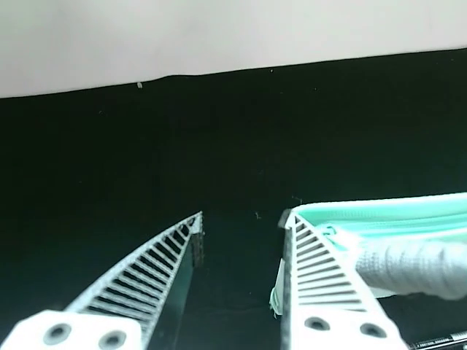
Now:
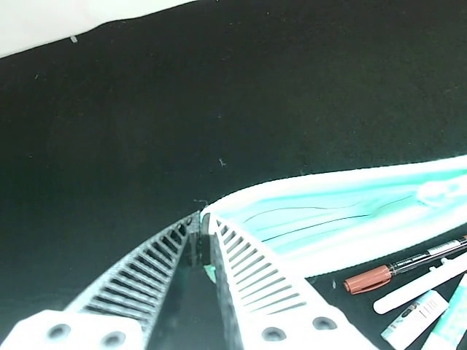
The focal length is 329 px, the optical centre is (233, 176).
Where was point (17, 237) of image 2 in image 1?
[72, 291]
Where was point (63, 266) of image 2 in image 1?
hidden
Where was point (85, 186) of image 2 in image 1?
hidden
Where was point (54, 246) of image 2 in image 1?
hidden
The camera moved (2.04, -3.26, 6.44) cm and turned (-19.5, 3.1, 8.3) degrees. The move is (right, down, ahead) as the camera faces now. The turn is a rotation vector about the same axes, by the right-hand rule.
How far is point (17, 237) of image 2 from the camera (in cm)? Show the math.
Match in image 1: (72, 291)
Lens distortion: small
Corrected for the turn = (72, 291) rotated by (19.5, -3.1, -8.3) degrees = (71, 198)
Shift in x = 71 - 17 = 54 px
Pixels from centre = 71 - 233 = -162 px
Depth = (focal length × move right - pixels from centre × move ahead) / shift = (329 × 2.04 - (-162) × 6.44) / 54 = (671.16 - (-1043.28)) / 54 = 1714.44 / 54 = 31.7 cm
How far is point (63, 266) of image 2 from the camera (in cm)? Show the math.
Match in image 1: hidden, so can't triangulate
Depth ≈ 31.1 cm
